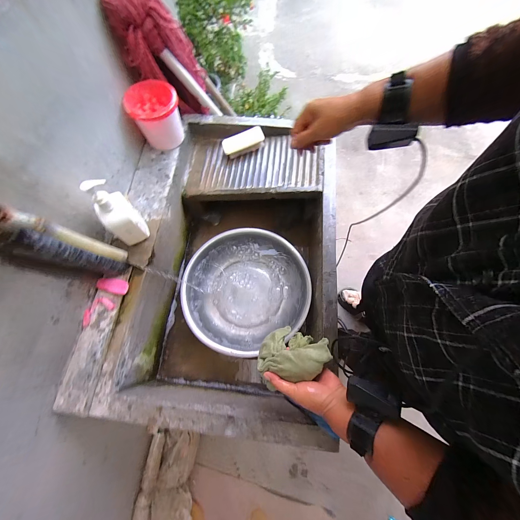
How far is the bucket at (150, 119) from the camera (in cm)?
64.0
